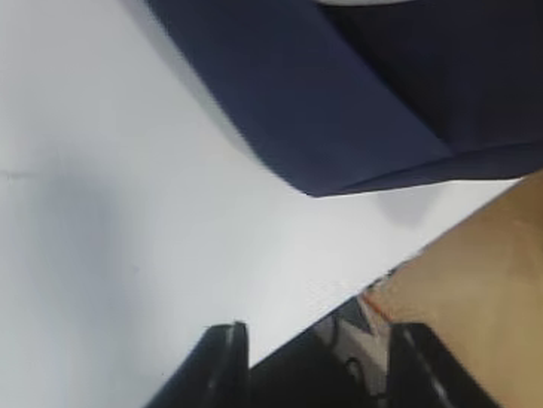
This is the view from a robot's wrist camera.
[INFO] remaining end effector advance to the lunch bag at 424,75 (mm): 133
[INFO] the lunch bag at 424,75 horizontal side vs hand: right
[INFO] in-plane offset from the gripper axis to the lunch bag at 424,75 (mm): right 35 / up 21
